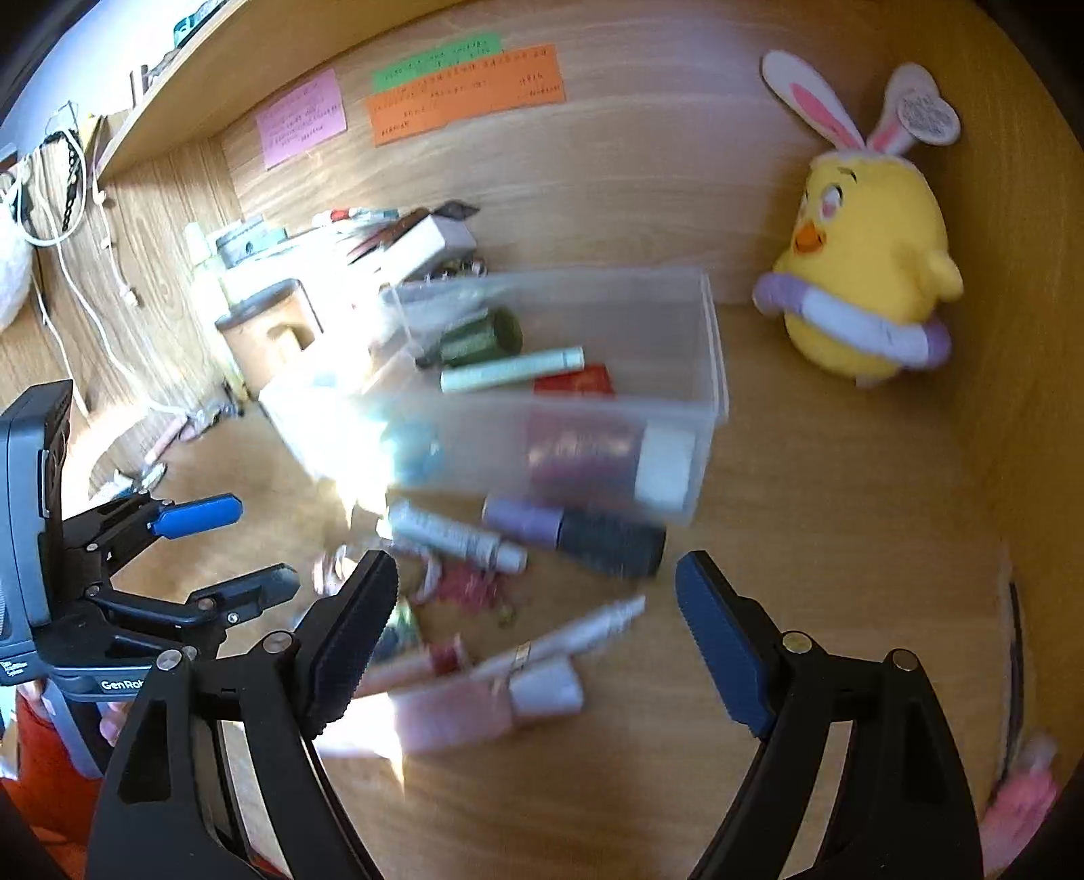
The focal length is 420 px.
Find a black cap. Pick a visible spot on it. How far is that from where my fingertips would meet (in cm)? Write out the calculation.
Where the fingertips would meet: pixel (538, 565), depth ≈ 12.9 cm
Black cap: pixel (576, 532), depth ≈ 17.9 cm
Ahead = object depth - fingertip depth = 17.9 - 12.9 = 5.0 cm
Right of the fingertips ≈ 1.7 cm
Down from the fingertips ≈ -0.1 cm
Total distance = √(ahead² + right² + down²) = √(5.0² + 1.7² + (-0.1)²) = 5.3 cm
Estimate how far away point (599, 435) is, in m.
0.170
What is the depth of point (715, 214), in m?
0.314
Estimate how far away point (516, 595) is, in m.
0.185
